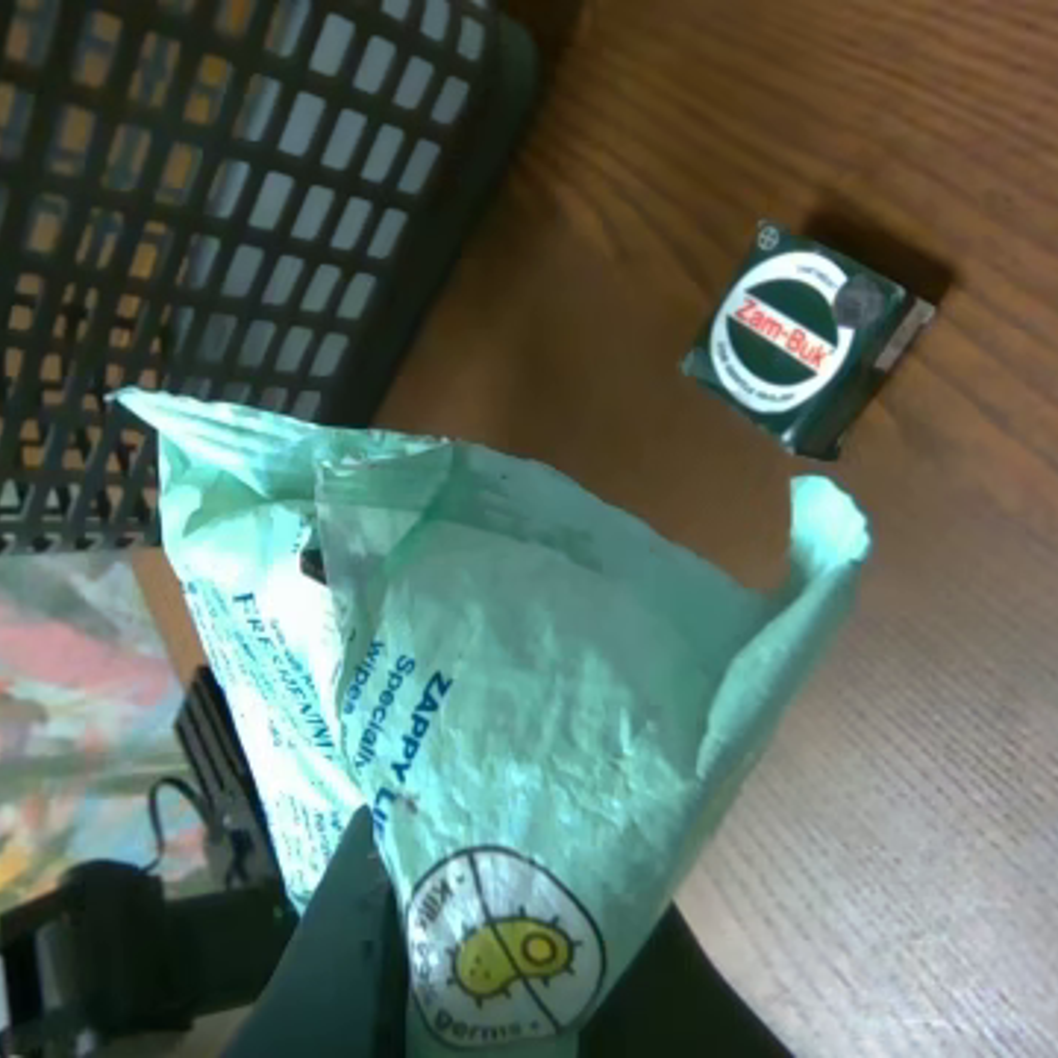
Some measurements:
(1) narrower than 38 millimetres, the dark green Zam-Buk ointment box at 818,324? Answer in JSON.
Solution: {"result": false}
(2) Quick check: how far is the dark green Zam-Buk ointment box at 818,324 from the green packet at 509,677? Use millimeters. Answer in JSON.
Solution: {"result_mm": 283}
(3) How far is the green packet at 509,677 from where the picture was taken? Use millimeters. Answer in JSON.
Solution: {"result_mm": 75}
